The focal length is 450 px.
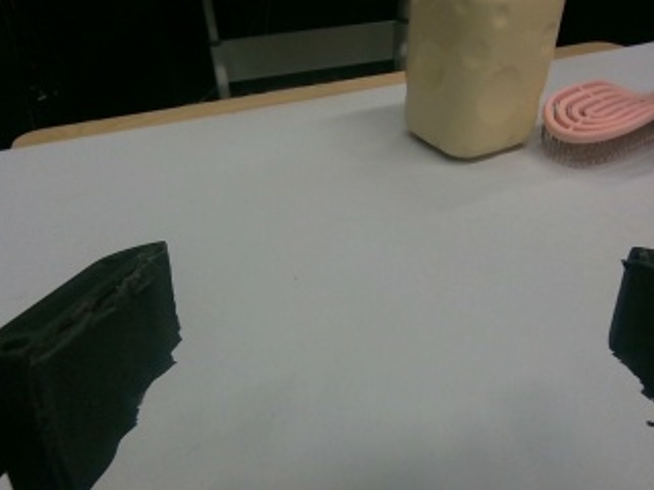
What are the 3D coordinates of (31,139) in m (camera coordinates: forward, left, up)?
(0.449, 0.289, 0.103)

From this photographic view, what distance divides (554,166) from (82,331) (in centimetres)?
33.0

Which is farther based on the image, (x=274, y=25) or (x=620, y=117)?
(x=274, y=25)

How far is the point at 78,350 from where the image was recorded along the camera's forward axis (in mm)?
64

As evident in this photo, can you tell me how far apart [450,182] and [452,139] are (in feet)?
0.115

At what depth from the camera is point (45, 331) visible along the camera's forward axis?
0.200 feet

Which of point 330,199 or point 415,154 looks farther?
point 415,154

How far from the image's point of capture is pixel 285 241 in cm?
25.8

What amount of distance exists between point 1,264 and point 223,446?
180 millimetres

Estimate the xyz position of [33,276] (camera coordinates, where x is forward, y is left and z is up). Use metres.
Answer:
(0.244, 0.156, -0.017)

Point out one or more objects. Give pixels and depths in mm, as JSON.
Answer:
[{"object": "cup", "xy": [479, 70], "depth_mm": 279}]

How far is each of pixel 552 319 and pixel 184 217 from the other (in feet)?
0.713

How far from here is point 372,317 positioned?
0.208m

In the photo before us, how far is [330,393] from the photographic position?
6.99 inches

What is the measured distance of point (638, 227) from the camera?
0.253 meters

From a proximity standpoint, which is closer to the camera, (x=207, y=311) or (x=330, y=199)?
(x=207, y=311)

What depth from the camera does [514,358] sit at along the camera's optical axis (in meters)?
0.185

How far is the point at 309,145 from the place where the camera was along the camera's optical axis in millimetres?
359
